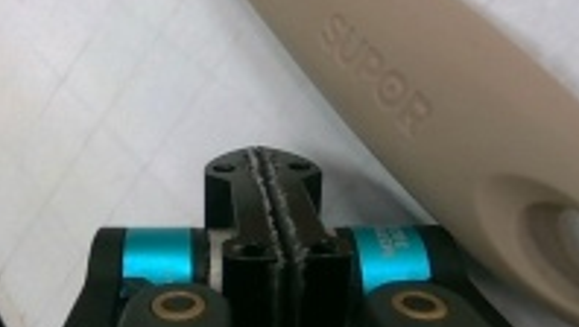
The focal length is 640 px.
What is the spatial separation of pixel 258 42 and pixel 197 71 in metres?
0.015

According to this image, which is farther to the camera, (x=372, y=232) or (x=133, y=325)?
(x=372, y=232)

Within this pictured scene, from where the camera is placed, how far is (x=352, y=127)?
0.330 feet

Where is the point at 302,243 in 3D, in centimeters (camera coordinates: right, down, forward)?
(0.1, 1.0, 7.6)

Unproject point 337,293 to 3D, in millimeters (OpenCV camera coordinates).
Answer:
(5, 15, 75)

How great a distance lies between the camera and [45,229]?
14.2cm

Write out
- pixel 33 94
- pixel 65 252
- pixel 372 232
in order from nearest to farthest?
pixel 372 232 → pixel 65 252 → pixel 33 94

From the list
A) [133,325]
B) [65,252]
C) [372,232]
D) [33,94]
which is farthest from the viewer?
[33,94]

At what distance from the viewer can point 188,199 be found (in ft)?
0.404

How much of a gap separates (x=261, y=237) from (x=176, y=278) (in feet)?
0.042

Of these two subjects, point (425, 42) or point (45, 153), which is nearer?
point (425, 42)

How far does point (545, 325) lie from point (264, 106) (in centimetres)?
6.1

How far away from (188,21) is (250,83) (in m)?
0.024

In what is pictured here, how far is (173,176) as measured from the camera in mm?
127

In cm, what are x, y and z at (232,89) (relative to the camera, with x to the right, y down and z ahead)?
(-1.1, -1.5, 12.5)

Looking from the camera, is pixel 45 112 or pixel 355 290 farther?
pixel 45 112

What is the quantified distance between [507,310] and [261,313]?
31 mm

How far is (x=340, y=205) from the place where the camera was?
0.096 meters

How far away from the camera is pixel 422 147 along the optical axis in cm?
9.0

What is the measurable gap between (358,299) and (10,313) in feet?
0.319

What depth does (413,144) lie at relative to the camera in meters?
0.097

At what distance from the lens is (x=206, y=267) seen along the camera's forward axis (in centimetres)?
8.1

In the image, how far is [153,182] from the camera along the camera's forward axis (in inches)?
5.08
